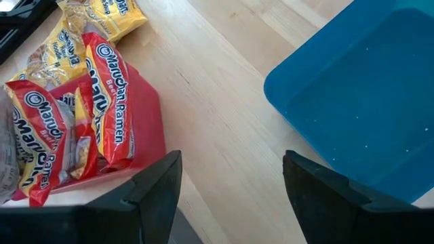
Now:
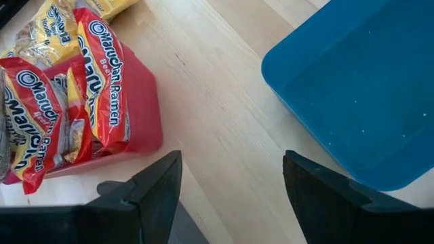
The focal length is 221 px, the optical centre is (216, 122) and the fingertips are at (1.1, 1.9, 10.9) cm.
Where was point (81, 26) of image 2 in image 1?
[89, 49]
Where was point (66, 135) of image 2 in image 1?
[72, 152]
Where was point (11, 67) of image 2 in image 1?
[20, 89]
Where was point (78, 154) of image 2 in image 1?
[84, 170]
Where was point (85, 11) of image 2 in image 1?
[93, 36]
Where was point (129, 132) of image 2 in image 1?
[133, 149]
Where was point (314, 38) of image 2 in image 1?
[314, 58]
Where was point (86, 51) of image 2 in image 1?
[93, 72]
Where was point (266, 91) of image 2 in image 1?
[269, 108]
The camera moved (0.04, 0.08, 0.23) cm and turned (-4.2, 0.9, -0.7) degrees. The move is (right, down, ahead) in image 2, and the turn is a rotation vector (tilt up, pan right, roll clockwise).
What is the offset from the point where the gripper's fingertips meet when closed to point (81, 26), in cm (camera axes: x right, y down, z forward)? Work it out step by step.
Match in image 1: (89, 49)
Lens distortion: small
With the camera's turn undone = (89, 49) rotated by (4.2, -0.9, 0.7) degrees = (82, 28)
Parallax in y = 28 − 26 = 2 px, too small to triangulate
Depth ≈ 19.9 cm
Right of the camera ≈ -12.4 cm
Down from the camera ≈ -8.8 cm
Offset = (right, down, depth) − fingertips = (-12.4, -8.8, 19.9) − (1.1, 1.9, 10.9) = (-13.5, -10.7, 9.0) cm
If I closed now, would that point be between the fingertips? no
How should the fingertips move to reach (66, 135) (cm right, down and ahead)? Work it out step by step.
Match in image 1: (72, 152)
Lens distortion: small
With the camera's turn undone = (72, 152) rotated by (4.2, -0.9, 0.7) degrees = (68, 134)
Parallax in x = 68 − 66 = 2 px, too small to triangulate
Depth ≈ 21.1 cm
Right of the camera = (x − centre x) × depth / focal length = (66 − 216) × 21.1 / 221 = -14.3 cm
Down from the camera = (y − centre y) × depth / focal length = (135 − 122) × 21.1 / 221 = 1.2 cm
Offset = (right, down, depth) − fingertips = (-14.3, 1.2, 21.1) − (1.1, 1.9, 10.9) = (-15.4, -0.7, 10.2) cm
If I closed now, would that point be between the fingertips? no
